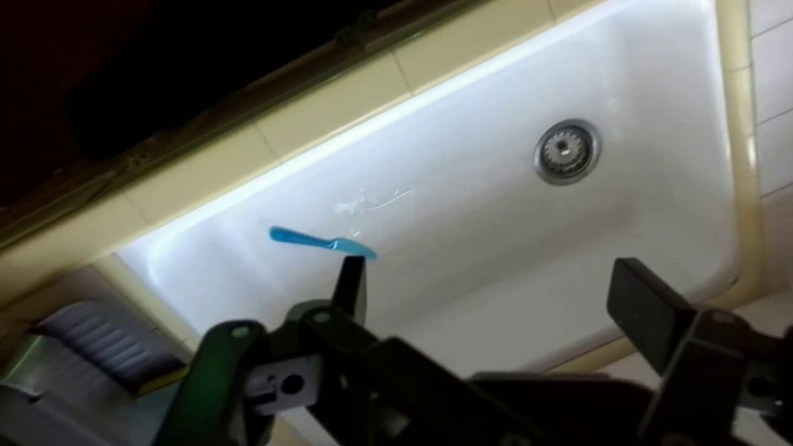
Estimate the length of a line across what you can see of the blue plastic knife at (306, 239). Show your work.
True size ≈ 17.0 cm
Opposite edges: (269, 232), (374, 252)
Size in pixels = √((374 − 269)² + (252 − 232)²) = 107 px
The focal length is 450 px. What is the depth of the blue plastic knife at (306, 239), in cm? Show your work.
Depth = focal length × true size / size in pixels = 450 × 17.0 / 107 = 71.5 cm
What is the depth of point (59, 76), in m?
1.114
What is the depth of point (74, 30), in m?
1.072
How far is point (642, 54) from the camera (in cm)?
63.1
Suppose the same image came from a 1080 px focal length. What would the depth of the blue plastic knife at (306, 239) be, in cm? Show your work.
Depth = focal length × true size / size in pixels = 1080 × 17.0 / 107 = 171.6 cm
